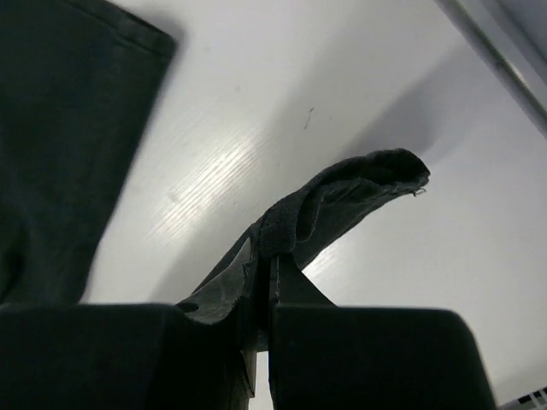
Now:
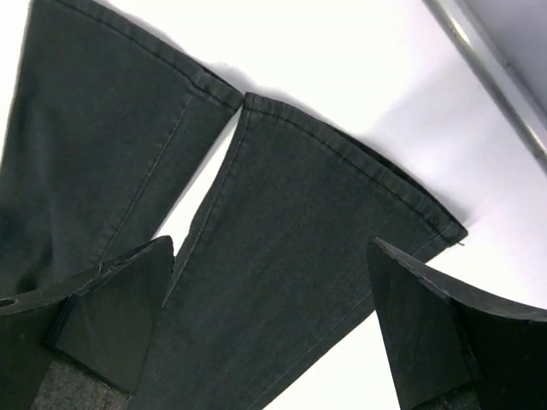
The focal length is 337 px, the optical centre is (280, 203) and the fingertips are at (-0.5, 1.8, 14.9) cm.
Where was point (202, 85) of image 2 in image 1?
[126, 34]
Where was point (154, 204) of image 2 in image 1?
[108, 168]
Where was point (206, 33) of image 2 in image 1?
out of view
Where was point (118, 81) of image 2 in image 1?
[47, 42]
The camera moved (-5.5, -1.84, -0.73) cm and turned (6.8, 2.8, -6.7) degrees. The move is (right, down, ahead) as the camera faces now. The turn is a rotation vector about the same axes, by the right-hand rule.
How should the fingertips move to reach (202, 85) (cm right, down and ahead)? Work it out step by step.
Same point in image 1: (126, 34)
Lens distortion: small
Corrected for the turn = (126, 34) rotated by (-6.8, -2.8, 6.7) degrees = (133, 62)
Disparity in x = 133 - 202 = -69 px
Pixels from centre = 133 - 280 = -147 px
Depth = (focal length · move right - pixels from centre · move ahead) / disparity = (337 · (-5.5) - (-147) · (-0.73)) / (-69) = (-1853.5 - 107.31) / (-69) = -1960.81 / (-69) = 28.4 cm
Right of the camera = (x - centre x) · depth / focal length = (202 - 280) · 28.4 / 337 = -6.6 cm
Down from the camera = (y - centre y) · depth / focal length = (85 - 203) · 28.4 / 337 = -9.9 cm
From the fingertips = (right, down, depth) - fingertips = (-6.6, -9.9, 28.4) - (-0.5, 1.8, 14.9) = (-6.1, -11.7, 13.5) cm
Between the fingers? no
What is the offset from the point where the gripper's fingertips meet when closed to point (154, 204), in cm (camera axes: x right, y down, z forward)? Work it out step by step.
Same point in image 1: (108, 168)
Lens distortion: small
Corrected for the turn = (108, 168) rotated by (-6.8, -2.8, 6.7) degrees = (91, 187)
Disparity in x = 91 - 154 = -63 px
Pixels from centre = 91 - 280 = -189 px
Depth = (focal length · move right - pixels from centre · move ahead) / disparity = (337 · (-5.5) - (-189) · (-0.73)) / (-63) = (-1853.5 - 137.97) / (-63) = -1991.47 / (-63) = 31.6 cm
Right of the camera = (x - centre x) · depth / focal length = (154 - 280) · 31.6 / 337 = -11.8 cm
Down from the camera = (y - centre y) · depth / focal length = (204 - 203) · 31.6 / 337 = 0.1 cm
From the fingertips = (right, down, depth) - fingertips = (-11.8, 0.1, 31.6) - (-0.5, 1.8, 14.9) = (-11.3, -1.7, 16.7) cm
Between the fingers? no
